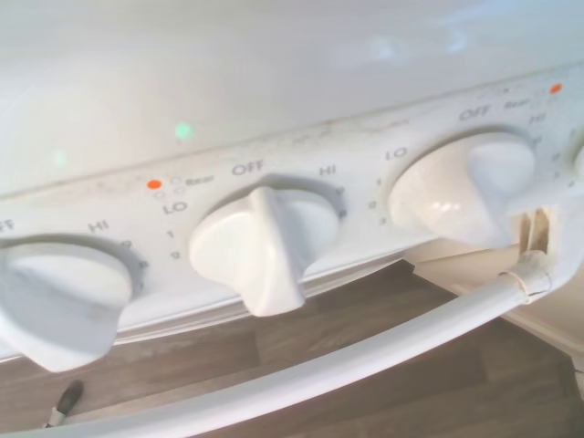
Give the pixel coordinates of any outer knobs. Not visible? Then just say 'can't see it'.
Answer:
(59,292)
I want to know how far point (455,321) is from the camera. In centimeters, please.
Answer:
26.8 centimetres.
